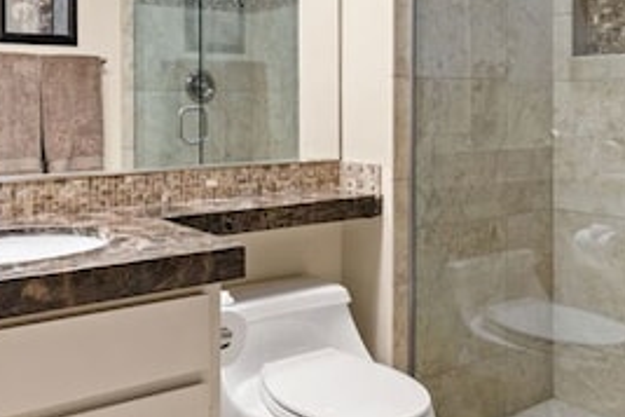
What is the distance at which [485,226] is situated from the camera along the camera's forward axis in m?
2.41

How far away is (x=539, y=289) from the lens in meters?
2.52

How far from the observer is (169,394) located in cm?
136

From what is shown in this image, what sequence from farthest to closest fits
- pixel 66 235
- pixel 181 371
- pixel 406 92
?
pixel 406 92 → pixel 66 235 → pixel 181 371

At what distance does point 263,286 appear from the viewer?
2.14 m

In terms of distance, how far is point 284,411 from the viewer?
170 centimetres

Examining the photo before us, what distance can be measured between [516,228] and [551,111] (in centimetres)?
42

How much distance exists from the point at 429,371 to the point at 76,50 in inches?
57.8

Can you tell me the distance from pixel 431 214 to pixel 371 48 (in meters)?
0.56

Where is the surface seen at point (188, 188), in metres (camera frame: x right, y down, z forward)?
(-0.36, -0.06, 2.03)

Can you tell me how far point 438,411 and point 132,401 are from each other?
1.29 metres

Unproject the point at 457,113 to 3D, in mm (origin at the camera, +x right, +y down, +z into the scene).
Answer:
(465, -315, 2298)

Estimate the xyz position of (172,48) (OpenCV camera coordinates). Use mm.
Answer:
(-425, -485, 2053)

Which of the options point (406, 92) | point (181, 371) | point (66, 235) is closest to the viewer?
point (181, 371)

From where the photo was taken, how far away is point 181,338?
4.43 ft

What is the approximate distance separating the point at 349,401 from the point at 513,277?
0.99 meters

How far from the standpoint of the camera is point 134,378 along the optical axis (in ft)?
4.25

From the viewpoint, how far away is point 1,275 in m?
1.11

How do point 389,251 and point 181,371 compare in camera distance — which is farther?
point 389,251

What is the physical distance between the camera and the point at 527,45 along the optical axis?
7.82 ft

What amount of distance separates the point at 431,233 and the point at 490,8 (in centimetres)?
76

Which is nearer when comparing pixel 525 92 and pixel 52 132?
pixel 52 132

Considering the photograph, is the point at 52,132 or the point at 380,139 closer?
the point at 52,132
